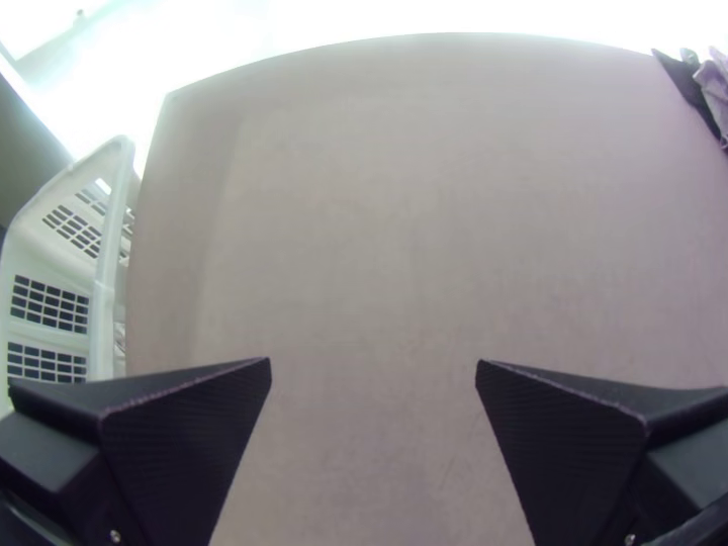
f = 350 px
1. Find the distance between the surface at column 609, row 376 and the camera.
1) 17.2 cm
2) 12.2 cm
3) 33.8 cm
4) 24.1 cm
4
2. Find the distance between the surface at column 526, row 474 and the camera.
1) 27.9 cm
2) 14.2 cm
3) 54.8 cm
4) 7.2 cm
4
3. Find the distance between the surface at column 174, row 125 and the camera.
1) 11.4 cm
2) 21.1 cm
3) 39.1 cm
3
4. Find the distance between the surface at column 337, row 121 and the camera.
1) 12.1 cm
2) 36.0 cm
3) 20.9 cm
2
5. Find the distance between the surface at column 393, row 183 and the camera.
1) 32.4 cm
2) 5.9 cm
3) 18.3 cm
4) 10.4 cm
1
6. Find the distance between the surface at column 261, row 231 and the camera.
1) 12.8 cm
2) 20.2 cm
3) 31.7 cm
3
